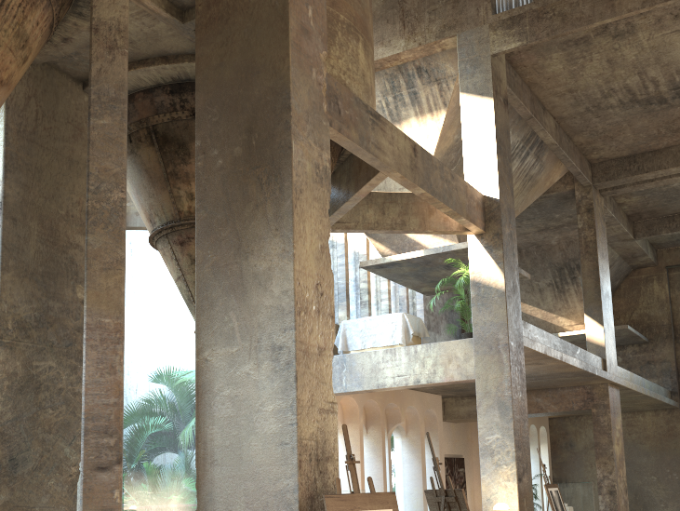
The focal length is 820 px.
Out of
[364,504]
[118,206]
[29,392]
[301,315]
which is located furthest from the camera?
[29,392]

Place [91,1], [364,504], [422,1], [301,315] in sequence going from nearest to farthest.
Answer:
[364,504]
[301,315]
[91,1]
[422,1]

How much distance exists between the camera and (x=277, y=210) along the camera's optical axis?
23.5 ft

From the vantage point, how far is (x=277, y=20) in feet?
25.1

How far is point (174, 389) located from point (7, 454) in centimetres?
4610

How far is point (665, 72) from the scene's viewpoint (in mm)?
16210

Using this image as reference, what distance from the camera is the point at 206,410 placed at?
7.10 m

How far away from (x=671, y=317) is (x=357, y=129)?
2070 centimetres

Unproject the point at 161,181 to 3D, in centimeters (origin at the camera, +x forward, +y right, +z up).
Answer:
(1034, -218, 88)

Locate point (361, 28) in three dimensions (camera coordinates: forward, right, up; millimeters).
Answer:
(11026, 288, 2907)

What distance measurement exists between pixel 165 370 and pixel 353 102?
48338mm

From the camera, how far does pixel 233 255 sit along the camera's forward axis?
7327 millimetres

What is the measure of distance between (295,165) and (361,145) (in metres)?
3.17

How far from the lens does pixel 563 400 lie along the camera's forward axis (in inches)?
768

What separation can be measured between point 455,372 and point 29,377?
732 centimetres

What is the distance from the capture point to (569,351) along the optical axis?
1687cm

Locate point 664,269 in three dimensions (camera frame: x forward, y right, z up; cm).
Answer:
(2785, 1118, -47)

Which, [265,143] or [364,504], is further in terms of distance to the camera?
[265,143]

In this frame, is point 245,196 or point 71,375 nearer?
point 245,196

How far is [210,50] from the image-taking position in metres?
8.02

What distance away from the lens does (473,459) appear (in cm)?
2257

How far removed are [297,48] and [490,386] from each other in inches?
284

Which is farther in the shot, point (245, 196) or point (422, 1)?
point (422, 1)
